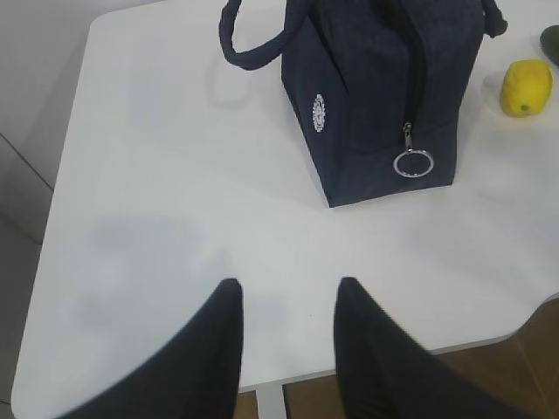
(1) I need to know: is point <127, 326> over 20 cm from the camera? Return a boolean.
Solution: True
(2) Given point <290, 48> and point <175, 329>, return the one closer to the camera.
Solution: Point <175, 329>
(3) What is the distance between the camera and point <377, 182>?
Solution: About 39.3 cm
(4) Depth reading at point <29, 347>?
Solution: About 40.0 cm
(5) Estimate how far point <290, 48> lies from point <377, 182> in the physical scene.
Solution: About 18.5 cm
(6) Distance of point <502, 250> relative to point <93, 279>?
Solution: About 38.5 cm
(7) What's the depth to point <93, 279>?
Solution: About 43.2 cm
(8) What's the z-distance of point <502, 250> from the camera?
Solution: About 37.8 cm
